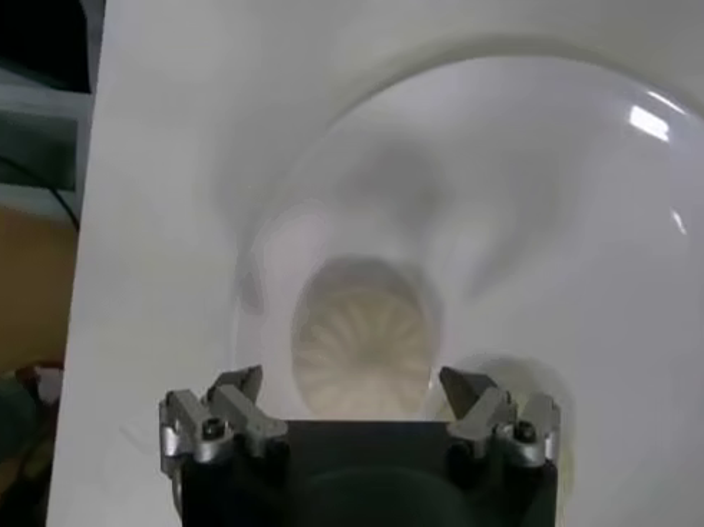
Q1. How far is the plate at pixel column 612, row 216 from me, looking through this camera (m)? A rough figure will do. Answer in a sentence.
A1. Relative to the camera, the plate at pixel column 612, row 216 sits at a depth of 0.28 metres.

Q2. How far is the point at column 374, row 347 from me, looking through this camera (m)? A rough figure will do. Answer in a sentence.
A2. Relative to the camera, the point at column 374, row 347 sits at a depth of 0.25 metres.

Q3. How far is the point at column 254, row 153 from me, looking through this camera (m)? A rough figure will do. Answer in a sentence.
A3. Relative to the camera, the point at column 254, row 153 sits at a depth of 0.28 metres.

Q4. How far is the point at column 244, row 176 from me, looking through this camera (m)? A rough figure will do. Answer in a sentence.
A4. Relative to the camera, the point at column 244, row 176 sits at a depth of 0.28 metres.

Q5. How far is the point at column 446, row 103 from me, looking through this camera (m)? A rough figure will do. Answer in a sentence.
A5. Relative to the camera, the point at column 446, row 103 sits at a depth of 0.27 metres.

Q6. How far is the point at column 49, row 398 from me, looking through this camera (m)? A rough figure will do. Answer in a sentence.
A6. Relative to the camera, the point at column 49, row 398 sits at a depth of 0.99 metres.

